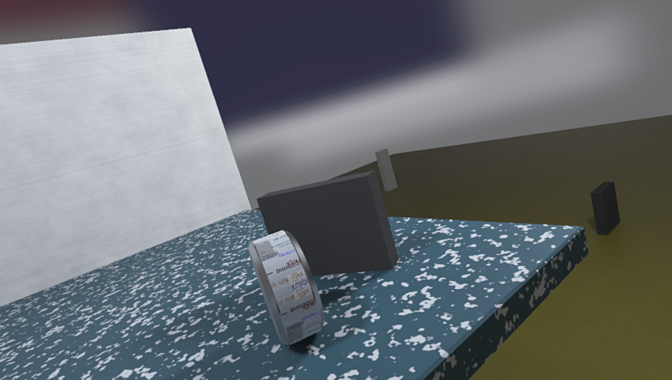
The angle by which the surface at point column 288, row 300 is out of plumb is 7°.
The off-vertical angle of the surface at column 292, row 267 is 35°.
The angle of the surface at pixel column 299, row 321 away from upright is 17°.
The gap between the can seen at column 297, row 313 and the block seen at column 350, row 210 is 6.5 cm.
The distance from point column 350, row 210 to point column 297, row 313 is 13.9 cm.
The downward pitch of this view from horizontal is 10°.
